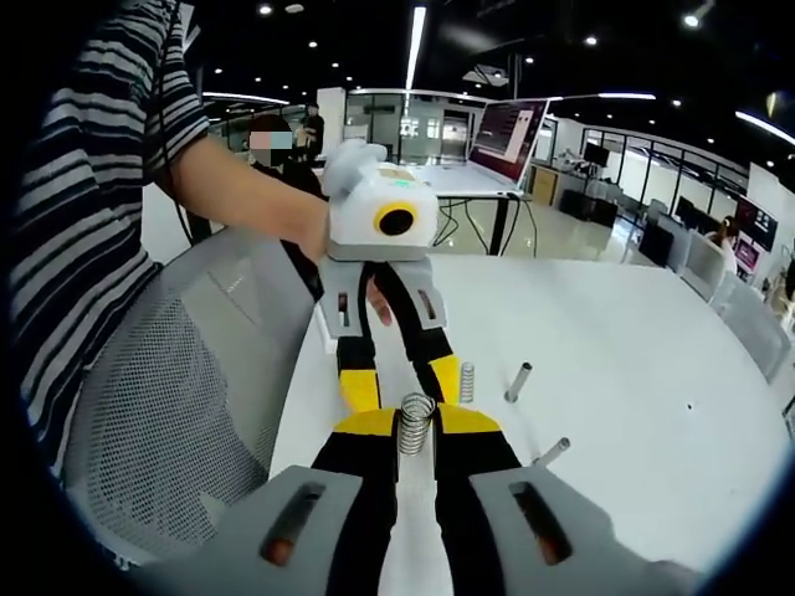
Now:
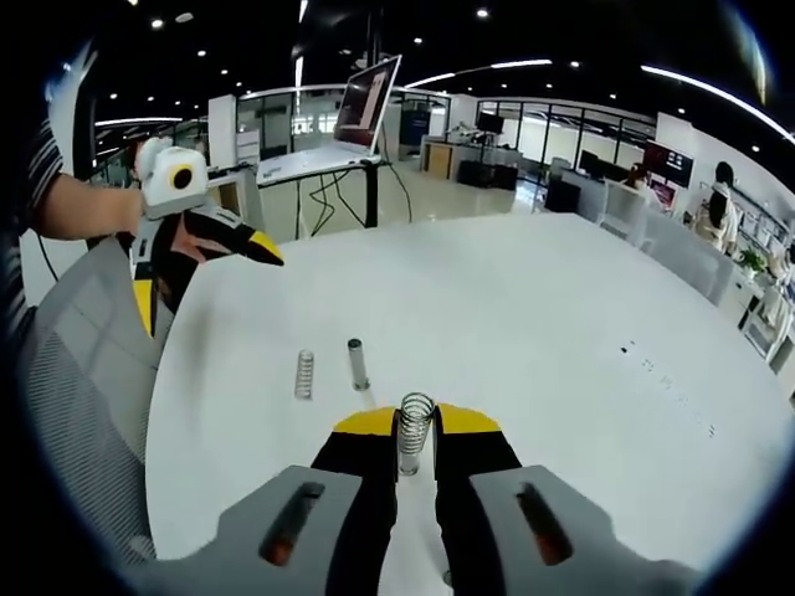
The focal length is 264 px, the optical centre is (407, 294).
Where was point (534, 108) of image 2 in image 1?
[637, 143]
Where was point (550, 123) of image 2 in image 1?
[651, 161]
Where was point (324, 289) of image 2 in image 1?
[474, 309]
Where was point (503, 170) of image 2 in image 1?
[604, 205]
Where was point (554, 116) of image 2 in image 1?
[655, 153]
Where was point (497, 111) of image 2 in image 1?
[602, 141]
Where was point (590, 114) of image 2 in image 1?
[689, 157]
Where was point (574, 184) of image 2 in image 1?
[668, 230]
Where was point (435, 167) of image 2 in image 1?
[539, 191]
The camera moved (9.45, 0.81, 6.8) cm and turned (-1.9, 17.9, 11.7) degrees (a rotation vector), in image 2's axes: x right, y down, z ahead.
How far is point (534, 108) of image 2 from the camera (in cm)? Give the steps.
In image 1: (637, 143)
Lens distortion: too large to triangulate
Depth by eye ≈ 410.7 cm
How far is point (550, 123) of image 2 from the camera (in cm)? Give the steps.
In image 1: (651, 161)
Lens distortion: too large to triangulate
Depth by eye ≈ 404.0 cm
